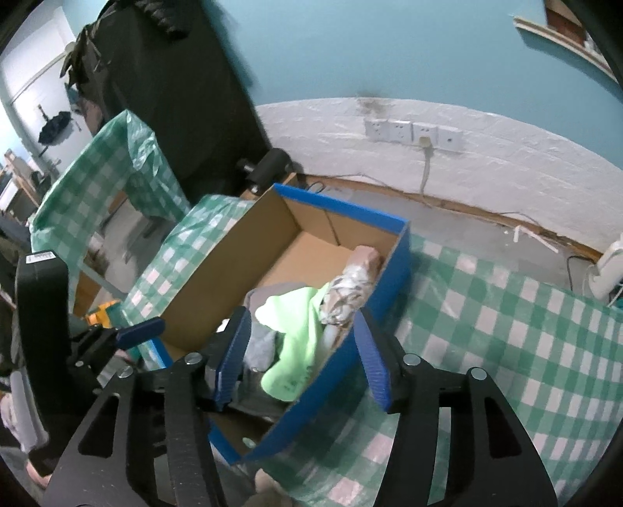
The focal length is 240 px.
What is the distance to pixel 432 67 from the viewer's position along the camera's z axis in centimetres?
44.1

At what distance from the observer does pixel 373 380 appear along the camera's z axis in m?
0.081

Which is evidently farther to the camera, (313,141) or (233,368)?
(313,141)

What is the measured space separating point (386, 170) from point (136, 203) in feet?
3.149

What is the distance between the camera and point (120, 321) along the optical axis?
76.5 cm

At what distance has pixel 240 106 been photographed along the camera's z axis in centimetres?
85.9

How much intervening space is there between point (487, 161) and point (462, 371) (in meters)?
0.683

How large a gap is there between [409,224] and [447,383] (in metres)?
0.198

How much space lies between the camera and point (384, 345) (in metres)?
0.086

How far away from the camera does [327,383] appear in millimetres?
218

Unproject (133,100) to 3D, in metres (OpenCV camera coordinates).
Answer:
(-0.542, -0.491, 0.517)

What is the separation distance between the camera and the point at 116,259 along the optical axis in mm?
1393

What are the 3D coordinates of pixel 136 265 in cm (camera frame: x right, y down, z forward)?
(-101.2, 7.6, 122.9)

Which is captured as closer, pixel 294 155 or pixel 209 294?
pixel 209 294

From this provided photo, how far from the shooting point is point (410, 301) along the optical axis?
0.290 metres

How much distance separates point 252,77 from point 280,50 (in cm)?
20.1

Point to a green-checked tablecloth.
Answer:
(506,351)

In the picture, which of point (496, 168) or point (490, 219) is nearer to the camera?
point (496, 168)
